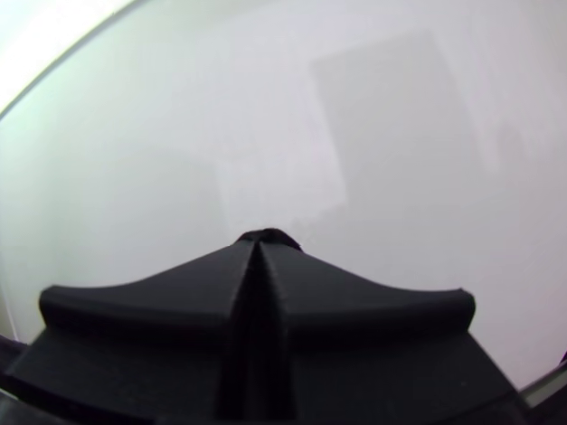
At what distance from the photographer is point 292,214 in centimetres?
48.9

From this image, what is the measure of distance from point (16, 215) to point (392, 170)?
1.070 metres

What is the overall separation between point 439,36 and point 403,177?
0.254m

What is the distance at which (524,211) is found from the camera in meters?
0.384

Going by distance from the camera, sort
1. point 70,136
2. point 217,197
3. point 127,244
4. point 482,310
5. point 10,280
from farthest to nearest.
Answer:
point 10,280, point 70,136, point 127,244, point 217,197, point 482,310

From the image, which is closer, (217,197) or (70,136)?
(217,197)

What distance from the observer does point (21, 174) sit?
2.393ft

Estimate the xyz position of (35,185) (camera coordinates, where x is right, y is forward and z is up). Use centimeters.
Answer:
(-72.2, 69.8, 4.8)

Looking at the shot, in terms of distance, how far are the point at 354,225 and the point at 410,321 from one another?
0.430m

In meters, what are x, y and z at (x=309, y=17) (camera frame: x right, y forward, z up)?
(0.054, 0.479, 0.347)

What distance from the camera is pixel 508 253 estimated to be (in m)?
0.391

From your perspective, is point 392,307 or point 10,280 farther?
point 10,280

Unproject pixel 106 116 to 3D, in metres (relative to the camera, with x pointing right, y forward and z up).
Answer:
(-0.410, 0.610, 0.212)

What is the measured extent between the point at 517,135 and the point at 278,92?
41.4 cm

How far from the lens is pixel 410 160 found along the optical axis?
1.436 feet

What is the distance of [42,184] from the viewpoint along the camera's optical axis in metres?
0.685

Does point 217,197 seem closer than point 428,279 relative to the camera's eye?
No

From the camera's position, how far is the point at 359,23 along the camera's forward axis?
45.5 centimetres

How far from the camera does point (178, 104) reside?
55.2 centimetres

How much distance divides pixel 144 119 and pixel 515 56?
73.0 cm

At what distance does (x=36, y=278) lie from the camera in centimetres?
69.4

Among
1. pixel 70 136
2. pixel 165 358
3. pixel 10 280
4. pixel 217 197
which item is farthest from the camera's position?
pixel 10 280

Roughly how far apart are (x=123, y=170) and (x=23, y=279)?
0.599 metres
